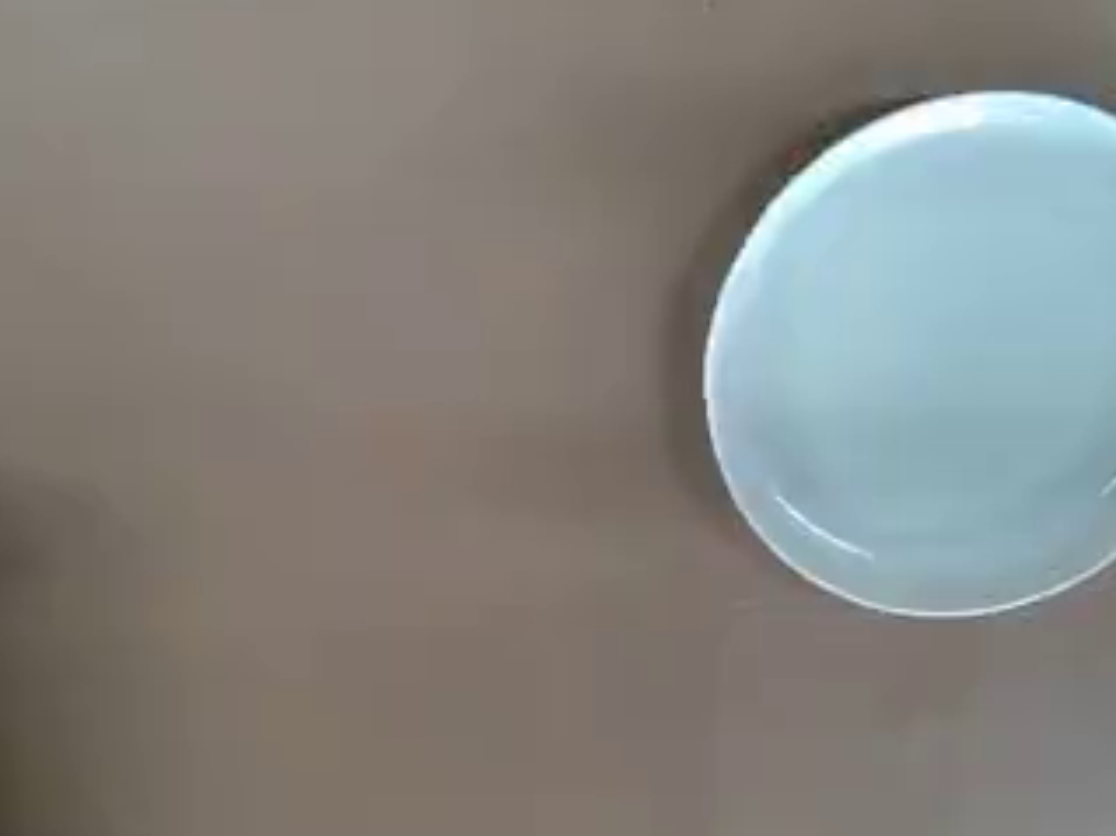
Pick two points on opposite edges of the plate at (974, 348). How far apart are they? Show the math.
Real span ≈ 18.4 cm
Edges: (970, 96), (970, 613)
Span in the image = 613 − 96 = 517 px
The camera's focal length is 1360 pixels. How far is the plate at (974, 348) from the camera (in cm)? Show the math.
Depth = focal length × real span ÷ span in the image = 1360 × 18.4 ÷ 517 = 48.4 cm
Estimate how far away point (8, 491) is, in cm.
50.2
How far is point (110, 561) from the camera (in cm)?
51.3
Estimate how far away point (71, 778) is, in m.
0.549
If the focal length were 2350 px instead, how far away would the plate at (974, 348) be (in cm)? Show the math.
Depth = focal length × real span ÷ span in the image = 2350 × 18.4 ÷ 517 = 83.6 cm
